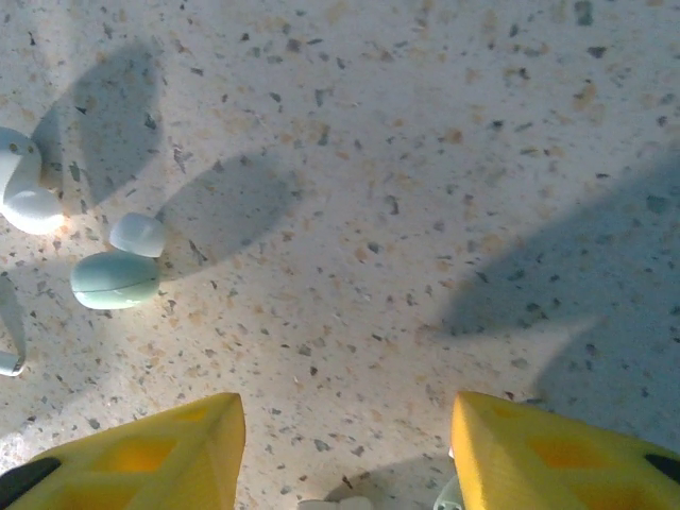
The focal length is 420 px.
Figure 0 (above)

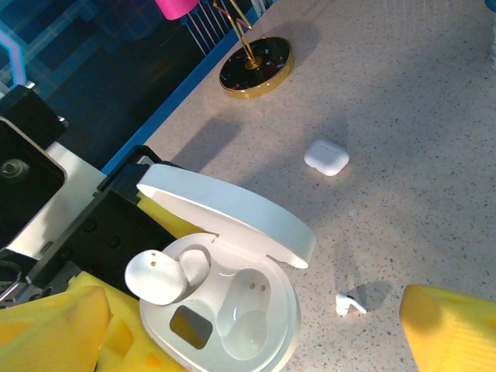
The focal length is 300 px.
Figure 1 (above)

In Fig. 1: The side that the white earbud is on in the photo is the right.
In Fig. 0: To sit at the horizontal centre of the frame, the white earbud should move right.
